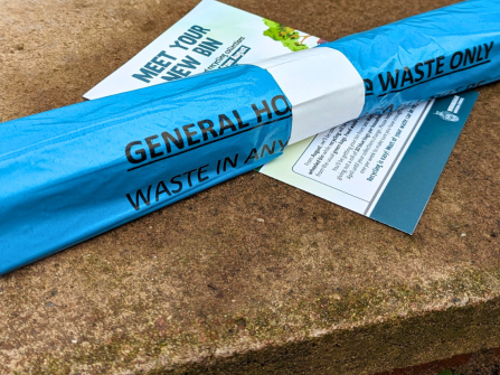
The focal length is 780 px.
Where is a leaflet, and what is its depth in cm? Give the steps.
Pixel: (322, 160)
Opposite edges: (158, 39), (436, 180)
Span in the image = sqrt((436 - 158)**2 + (180 - 39)**2) = 312 px
Physical span ~ 18.6 cm
Distance from the camera = focal length * physical span / span in the image = 780 * 18.6 / 312 = 46.5 cm
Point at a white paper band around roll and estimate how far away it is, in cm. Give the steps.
Pixel: (317, 88)
Opposite edges: (271, 57), (355, 118)
Span in the image = sqrt((355 - 271)**2 + (118 - 57)**2) = 104 px
Physical span ~ 5.9 cm
Distance from the camera = focal length * physical span / span in the image = 780 * 5.9 / 104 = 44.2 cm
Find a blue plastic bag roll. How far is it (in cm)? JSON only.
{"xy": [224, 122], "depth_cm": 41.0}
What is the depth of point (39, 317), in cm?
36.4
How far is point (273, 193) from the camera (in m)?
0.426
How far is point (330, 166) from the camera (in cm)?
44.2
